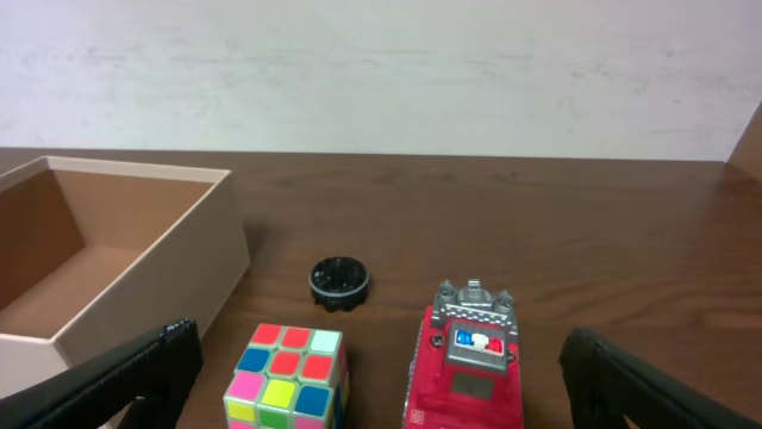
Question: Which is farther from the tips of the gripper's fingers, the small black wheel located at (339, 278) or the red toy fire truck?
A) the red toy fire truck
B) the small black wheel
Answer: B

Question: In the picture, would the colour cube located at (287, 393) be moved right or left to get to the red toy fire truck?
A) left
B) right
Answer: B

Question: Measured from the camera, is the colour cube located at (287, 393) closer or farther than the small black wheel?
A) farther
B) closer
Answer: B

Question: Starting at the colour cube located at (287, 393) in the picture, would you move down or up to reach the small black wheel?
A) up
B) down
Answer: A

